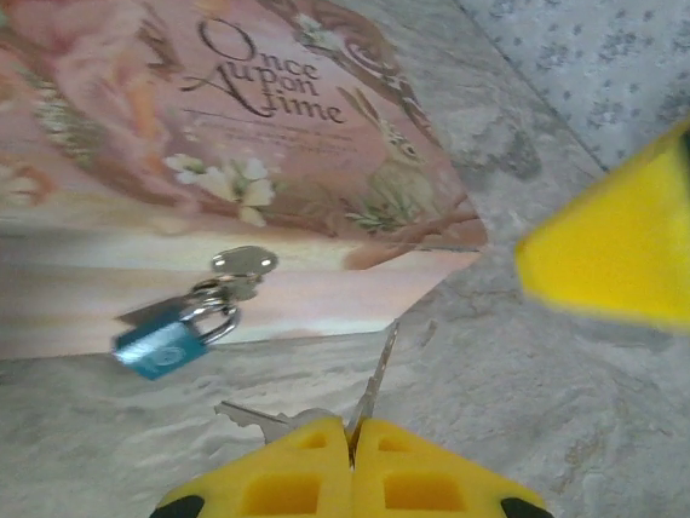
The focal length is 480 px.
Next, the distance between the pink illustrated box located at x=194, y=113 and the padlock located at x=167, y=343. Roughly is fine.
0.08 meters
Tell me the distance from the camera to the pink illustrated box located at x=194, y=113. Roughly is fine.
0.16 meters
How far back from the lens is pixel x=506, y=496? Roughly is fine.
0.06 meters
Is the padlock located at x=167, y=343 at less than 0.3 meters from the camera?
yes
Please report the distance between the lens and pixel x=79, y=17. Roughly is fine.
0.16 meters
